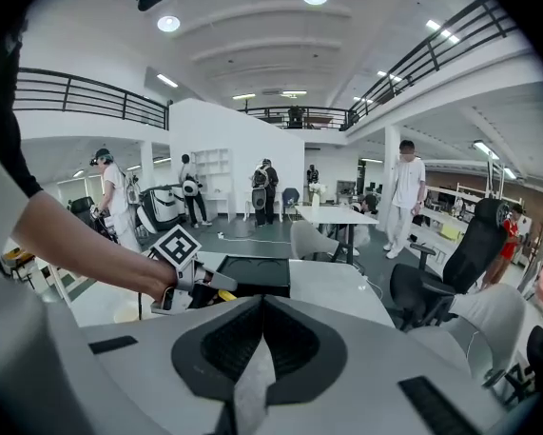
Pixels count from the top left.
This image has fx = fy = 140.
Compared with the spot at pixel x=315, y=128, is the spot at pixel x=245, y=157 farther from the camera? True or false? false
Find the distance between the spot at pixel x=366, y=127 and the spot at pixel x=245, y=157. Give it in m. Somewhere around 3.36m.
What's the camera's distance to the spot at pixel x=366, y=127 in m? Around 3.18m.
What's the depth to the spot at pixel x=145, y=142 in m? 2.72m, roughly.
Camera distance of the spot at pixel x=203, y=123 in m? It's about 3.31m away.
